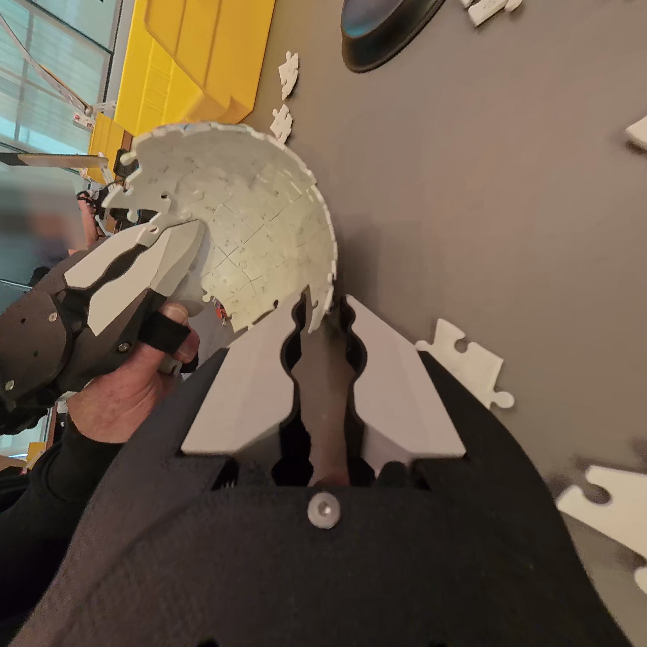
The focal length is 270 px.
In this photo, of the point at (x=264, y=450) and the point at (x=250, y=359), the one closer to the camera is the point at (x=264, y=450).
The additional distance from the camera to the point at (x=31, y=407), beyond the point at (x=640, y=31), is 7 centimetres.
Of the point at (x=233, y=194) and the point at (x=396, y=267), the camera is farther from the point at (x=233, y=194).
